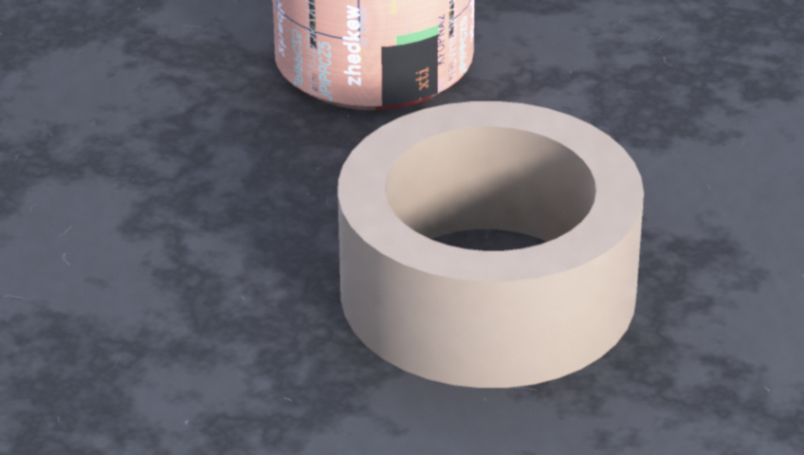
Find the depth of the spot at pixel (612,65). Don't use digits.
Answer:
thirty-eight inches
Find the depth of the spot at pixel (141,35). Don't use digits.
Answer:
thirty-nine inches
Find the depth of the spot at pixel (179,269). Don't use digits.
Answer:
thirty-four inches
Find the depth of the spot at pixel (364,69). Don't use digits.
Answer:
thirty-six inches
